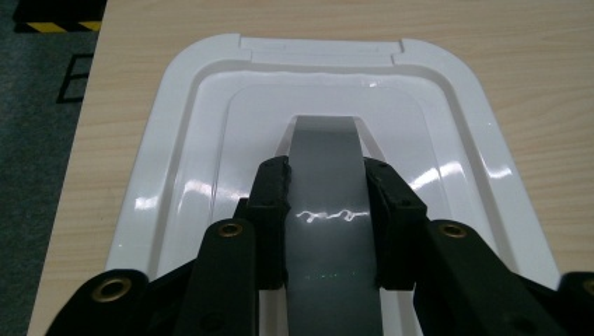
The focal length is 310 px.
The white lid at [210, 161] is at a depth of 18.9 cm.
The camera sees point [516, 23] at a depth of 27.7 cm.
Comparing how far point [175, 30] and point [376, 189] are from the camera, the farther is point [175, 30].
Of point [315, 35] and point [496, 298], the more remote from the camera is point [315, 35].
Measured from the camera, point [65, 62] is 114.6 cm away.
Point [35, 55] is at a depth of 115.6 cm.
